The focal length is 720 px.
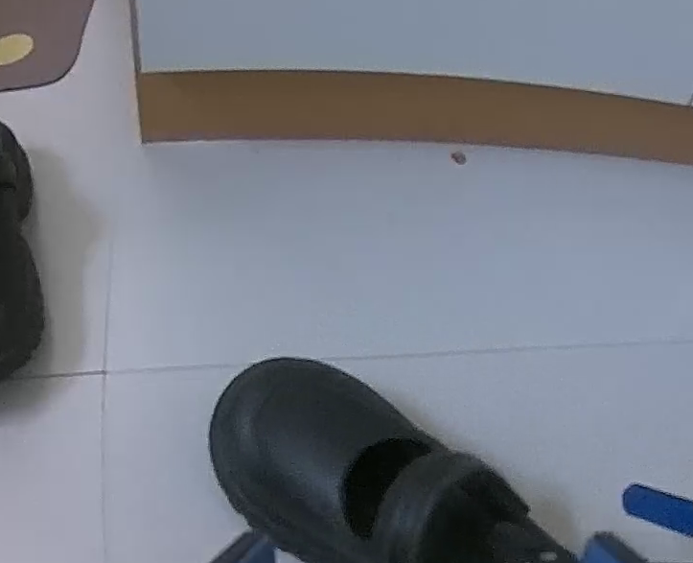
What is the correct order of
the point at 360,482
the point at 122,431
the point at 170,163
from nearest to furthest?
the point at 360,482 < the point at 122,431 < the point at 170,163

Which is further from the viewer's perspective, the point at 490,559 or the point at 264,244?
the point at 264,244

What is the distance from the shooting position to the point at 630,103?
577mm

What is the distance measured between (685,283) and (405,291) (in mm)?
252

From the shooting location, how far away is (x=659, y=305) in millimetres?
547

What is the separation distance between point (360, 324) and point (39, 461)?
24.0 cm

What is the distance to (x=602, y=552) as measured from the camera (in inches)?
4.57

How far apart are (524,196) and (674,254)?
0.475 feet

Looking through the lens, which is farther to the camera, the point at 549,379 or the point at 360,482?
the point at 549,379

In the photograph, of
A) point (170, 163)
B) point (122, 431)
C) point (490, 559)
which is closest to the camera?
point (490, 559)

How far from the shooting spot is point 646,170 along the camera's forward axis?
2.113 feet

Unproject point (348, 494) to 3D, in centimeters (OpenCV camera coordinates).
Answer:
(0.0, 10.8, 35.2)

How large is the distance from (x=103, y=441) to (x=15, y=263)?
0.14 m

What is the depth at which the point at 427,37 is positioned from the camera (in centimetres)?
50.2

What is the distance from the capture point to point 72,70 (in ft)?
2.09

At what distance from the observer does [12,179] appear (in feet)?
1.60

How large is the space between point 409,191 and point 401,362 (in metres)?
0.16

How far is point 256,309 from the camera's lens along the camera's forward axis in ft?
1.64

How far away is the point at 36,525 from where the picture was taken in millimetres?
394

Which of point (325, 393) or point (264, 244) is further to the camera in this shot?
point (264, 244)

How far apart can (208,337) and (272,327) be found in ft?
0.15

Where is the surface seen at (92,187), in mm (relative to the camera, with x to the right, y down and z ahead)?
(-208, -80, 553)

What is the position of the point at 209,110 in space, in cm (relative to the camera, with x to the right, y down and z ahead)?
(-11.2, -13.9, 55.9)
